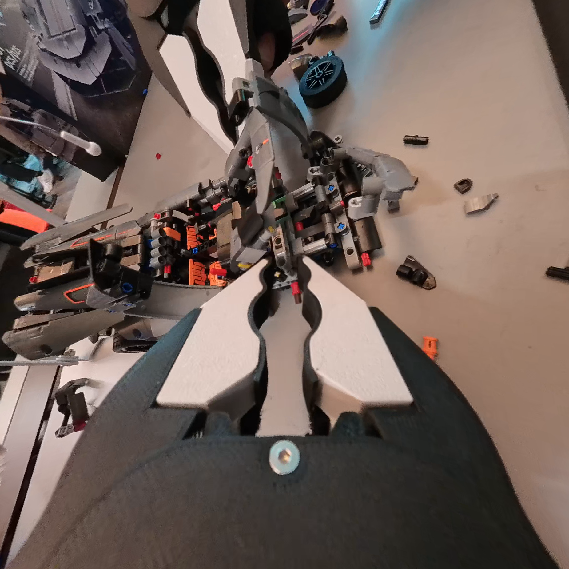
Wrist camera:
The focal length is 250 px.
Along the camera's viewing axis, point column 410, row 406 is 62 millimeters out.
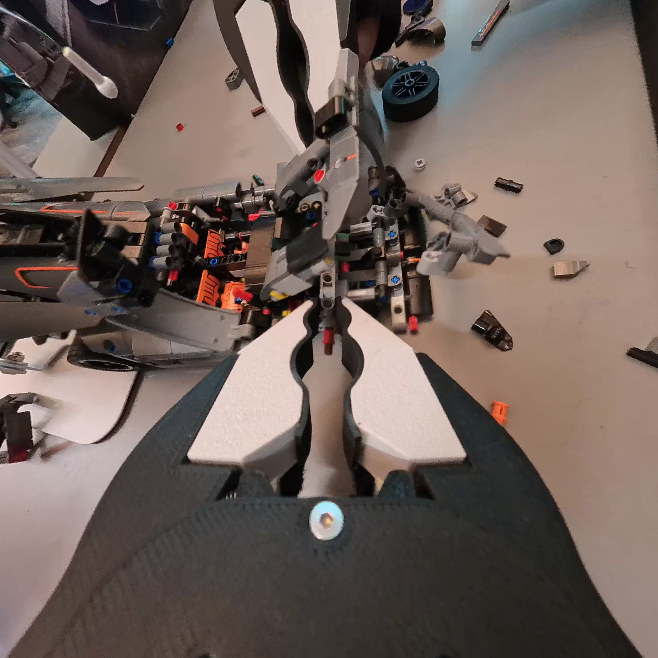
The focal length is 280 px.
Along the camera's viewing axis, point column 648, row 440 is 121 millimeters out.
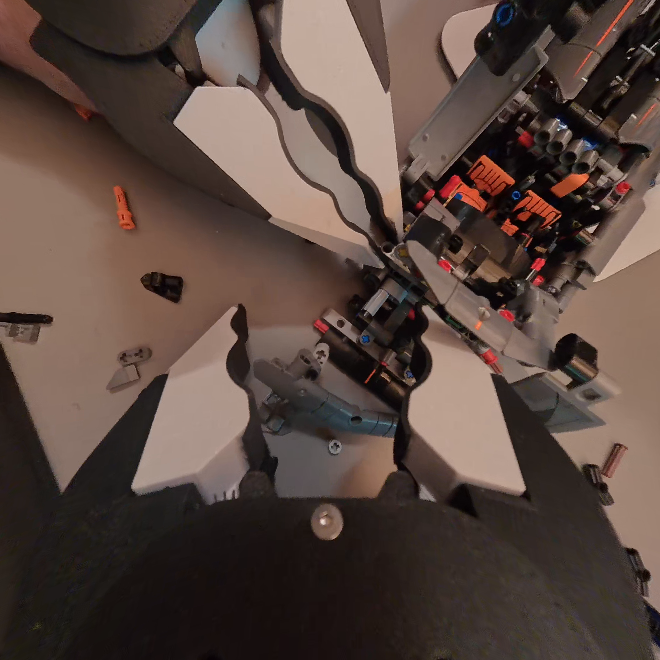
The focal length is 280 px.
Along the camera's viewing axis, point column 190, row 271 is 162 millimeters out.
